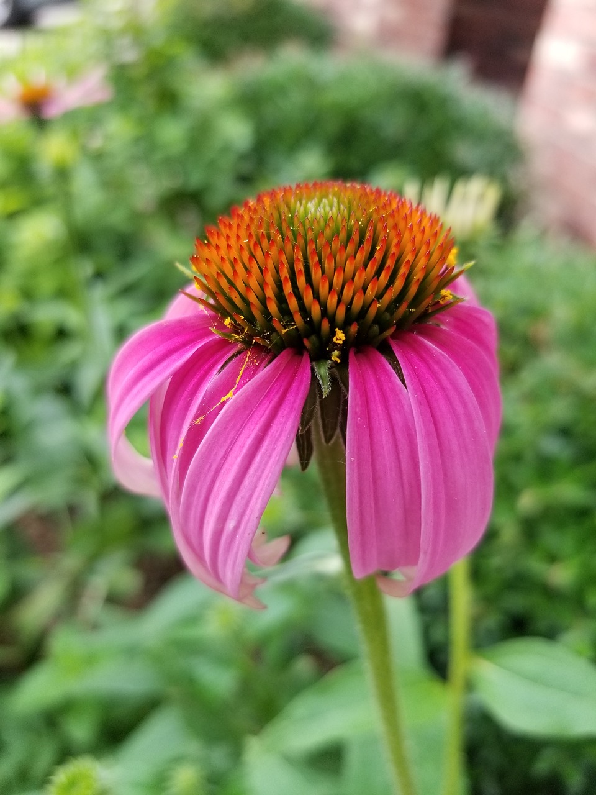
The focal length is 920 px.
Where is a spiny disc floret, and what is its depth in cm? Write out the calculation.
Position in the image: (324, 267)
Edges: (195, 277), (453, 260)
Size in the image = sqrt((453 - 195)^2 + (277 - 260)^2) = 259 px
Physical size: about 3.4 cm
Depth = focal length * physical size / size in the image = 920 * 3.4 / 259 = 12.1 cm
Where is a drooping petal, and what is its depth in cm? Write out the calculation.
Position in the image: (446, 454)
Edges: (422, 335), (457, 559)
Size in the image = sqrt((457 - 422)^2 + (559 - 335)^2) = 227 px
Physical size: about 2.7 cm
Depth = focal length * physical size / size in the image = 920 * 2.7 / 227 = 10.9 cm
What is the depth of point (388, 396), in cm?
10.8
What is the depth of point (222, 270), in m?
0.122
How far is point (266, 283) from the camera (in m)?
0.119
